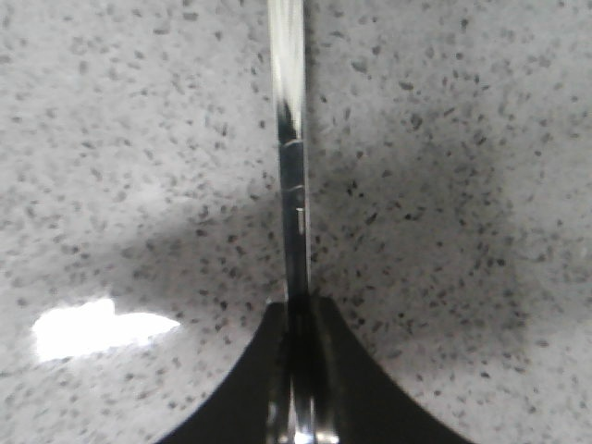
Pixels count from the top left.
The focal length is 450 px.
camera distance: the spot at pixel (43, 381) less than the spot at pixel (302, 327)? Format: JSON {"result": false}
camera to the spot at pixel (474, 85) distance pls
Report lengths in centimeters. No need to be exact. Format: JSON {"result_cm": 12}
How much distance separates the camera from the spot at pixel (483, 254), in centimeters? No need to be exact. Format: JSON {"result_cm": 13}
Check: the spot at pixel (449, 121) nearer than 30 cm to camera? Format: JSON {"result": true}
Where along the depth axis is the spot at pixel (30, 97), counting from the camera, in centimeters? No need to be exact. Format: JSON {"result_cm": 12}
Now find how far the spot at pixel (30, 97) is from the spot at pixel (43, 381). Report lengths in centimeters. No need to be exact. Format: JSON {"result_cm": 8}
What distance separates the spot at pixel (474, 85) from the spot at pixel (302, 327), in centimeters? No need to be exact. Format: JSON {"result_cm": 8}
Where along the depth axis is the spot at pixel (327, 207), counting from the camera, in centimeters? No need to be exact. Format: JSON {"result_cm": 12}
